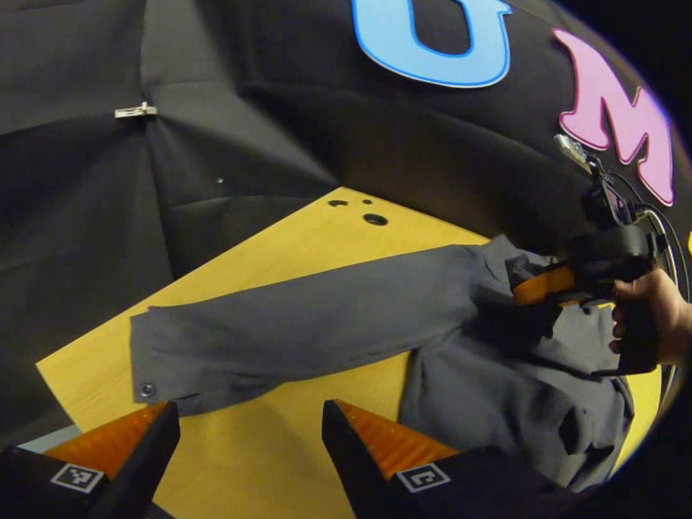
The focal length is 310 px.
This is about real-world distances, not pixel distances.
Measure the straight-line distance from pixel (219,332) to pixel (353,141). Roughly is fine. 557 mm.
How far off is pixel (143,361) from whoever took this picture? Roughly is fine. 217 mm.
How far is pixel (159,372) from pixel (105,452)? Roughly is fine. 178 mm.
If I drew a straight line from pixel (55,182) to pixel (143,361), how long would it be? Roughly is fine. 526 mm.
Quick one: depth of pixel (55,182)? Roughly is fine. 384 mm.
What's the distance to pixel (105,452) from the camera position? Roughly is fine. 62 mm.
